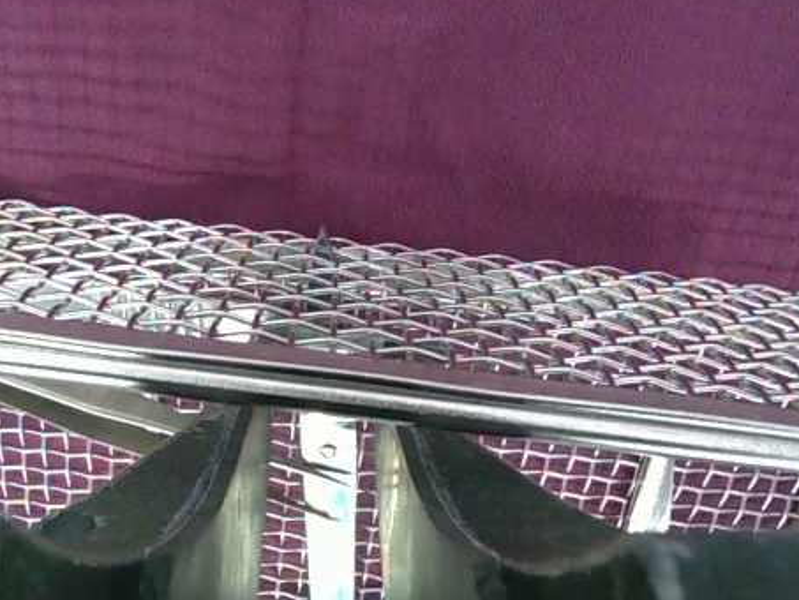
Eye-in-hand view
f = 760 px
Operator: left or right of the gripper, the cloth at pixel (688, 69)? Use a full sentence.
Robot: With respect to the fingers, the cloth is located on the right.
Operator: Along the approach direction, how far must the gripper still advance to reach the cloth? Use a full sentence.
Robot: Depth-wise, along the approach, the cloth lies in front of the fingers by 1.4 inches.
